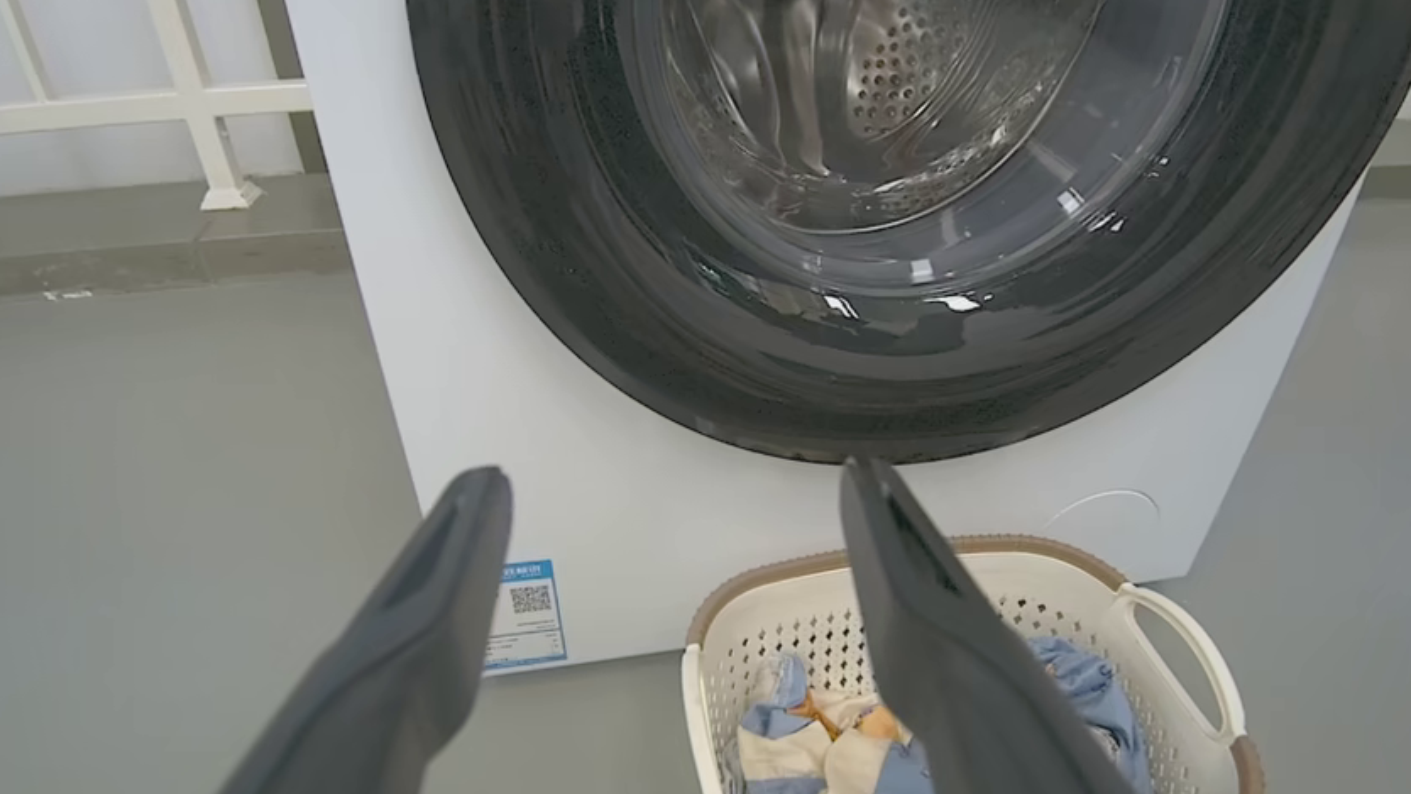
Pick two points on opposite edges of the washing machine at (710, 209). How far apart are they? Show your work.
True size ≈ 50.5 cm
Edge pixels: (340, 209), (1349, 209)
Apparent size = 1349 - 340 = 1009 px
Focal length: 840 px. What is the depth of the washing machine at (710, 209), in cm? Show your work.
Distance from the camera = focal length * true size / apparent size = 840 * 50.5 / 1009 = 42.0 cm
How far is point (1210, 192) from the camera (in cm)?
43.3
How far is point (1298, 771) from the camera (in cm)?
53.6
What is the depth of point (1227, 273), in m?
0.45
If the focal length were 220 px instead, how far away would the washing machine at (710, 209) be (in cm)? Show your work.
Distance from the camera = focal length * true size / apparent size = 220 * 50.5 / 1009 = 11.0 cm
